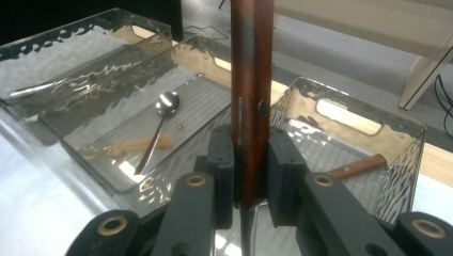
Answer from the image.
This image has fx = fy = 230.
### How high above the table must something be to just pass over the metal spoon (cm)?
Its top is 2.3 cm up.

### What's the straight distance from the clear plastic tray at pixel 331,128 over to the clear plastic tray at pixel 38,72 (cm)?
Somewhere around 48.7 cm.

